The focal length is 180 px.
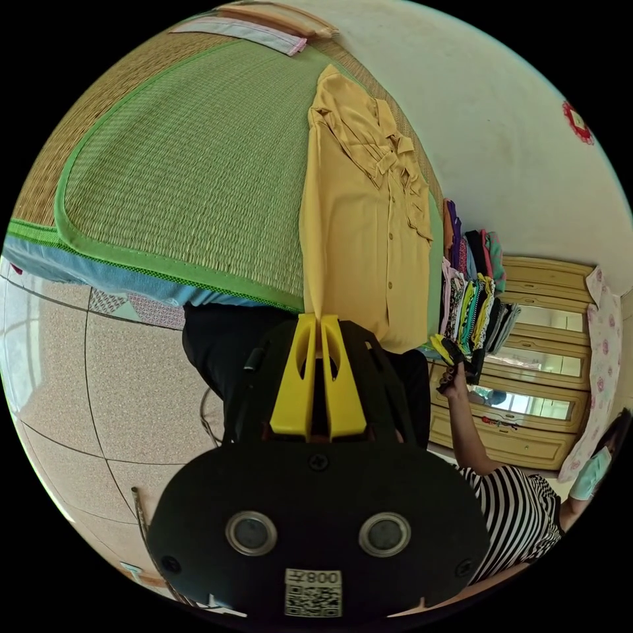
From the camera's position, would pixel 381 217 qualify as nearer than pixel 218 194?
No

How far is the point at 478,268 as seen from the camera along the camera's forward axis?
45.05 inches

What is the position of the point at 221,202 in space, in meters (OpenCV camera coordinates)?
(-0.110, -0.132, 0.164)

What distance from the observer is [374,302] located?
38.1 cm

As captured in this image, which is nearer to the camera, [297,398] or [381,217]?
[297,398]

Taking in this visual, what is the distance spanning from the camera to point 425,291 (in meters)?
0.658

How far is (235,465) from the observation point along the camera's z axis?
4.4cm

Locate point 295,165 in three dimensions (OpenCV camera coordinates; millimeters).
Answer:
(-39, -238, 222)

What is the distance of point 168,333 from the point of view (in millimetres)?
604

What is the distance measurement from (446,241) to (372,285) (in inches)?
38.72

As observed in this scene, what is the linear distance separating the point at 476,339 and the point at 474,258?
83.6 cm

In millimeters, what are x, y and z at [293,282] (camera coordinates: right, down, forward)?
(-36, -52, 240)

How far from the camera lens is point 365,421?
0.064 metres

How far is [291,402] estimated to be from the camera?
0.070m

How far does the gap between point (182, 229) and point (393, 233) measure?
1.548 feet

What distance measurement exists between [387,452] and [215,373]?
244mm

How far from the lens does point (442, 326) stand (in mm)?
947

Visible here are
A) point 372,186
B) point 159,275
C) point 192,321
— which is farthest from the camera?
point 372,186

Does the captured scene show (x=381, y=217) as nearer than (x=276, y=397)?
No

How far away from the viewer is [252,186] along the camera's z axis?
0.606ft

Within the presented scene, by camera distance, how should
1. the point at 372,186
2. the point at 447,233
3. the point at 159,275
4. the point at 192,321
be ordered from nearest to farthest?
the point at 159,275, the point at 192,321, the point at 372,186, the point at 447,233

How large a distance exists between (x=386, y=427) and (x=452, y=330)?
1135 millimetres

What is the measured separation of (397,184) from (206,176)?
1.776 ft
